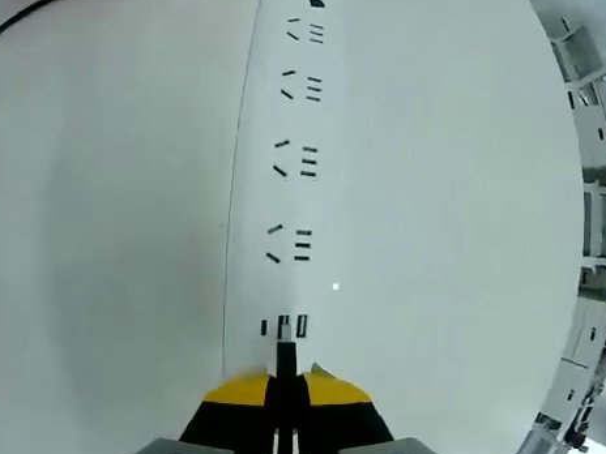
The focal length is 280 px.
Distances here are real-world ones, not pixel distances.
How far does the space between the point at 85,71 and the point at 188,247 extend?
11.5 cm

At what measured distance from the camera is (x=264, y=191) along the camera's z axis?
127mm

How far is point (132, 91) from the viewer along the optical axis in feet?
0.345

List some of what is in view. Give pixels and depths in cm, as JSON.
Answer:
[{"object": "USB connector", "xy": [285, 359], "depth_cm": 10.5}]

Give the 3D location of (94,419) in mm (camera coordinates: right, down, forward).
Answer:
(-120, 113, 97)

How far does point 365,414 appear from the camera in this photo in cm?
6.5

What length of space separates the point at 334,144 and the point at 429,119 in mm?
77

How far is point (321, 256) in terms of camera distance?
13.7 cm

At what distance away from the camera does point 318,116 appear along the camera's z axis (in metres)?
0.135

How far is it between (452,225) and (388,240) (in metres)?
0.058

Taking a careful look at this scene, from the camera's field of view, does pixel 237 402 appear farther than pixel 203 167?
No

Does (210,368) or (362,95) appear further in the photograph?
(362,95)

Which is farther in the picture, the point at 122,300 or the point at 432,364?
the point at 432,364

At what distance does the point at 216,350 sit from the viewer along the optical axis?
122mm

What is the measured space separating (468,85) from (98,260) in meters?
0.280

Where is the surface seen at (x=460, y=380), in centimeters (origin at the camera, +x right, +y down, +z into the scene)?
(14.1, 13.1, 18.6)

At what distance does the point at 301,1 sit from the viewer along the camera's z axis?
5.18 inches

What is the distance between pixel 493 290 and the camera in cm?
19.2
